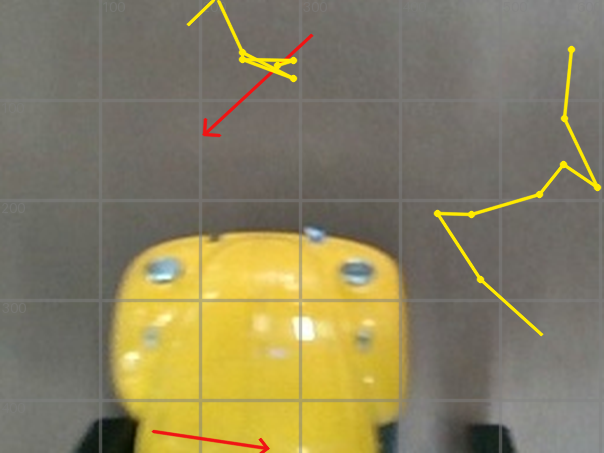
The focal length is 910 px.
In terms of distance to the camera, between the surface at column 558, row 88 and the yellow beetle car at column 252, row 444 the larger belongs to the surface at column 558, row 88.
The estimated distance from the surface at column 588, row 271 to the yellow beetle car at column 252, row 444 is 6.7 centimetres.
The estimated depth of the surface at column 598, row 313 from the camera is 15.7 centimetres.
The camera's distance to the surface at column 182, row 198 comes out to 16.1 centimetres.
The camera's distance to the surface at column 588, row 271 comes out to 15.6 centimetres.
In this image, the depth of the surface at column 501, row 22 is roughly 15.1 centimetres.
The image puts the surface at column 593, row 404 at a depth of 16.0 centimetres.
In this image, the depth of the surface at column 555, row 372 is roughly 16.0 centimetres.
